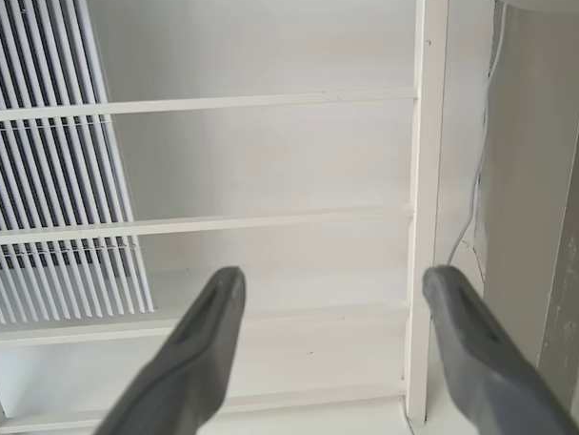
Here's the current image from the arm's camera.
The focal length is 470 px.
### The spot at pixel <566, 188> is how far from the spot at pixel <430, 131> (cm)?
21.4cm.

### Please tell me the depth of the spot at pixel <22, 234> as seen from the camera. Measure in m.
0.788m.

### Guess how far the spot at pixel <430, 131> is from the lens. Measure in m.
0.728m.

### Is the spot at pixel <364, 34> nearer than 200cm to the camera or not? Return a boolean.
True

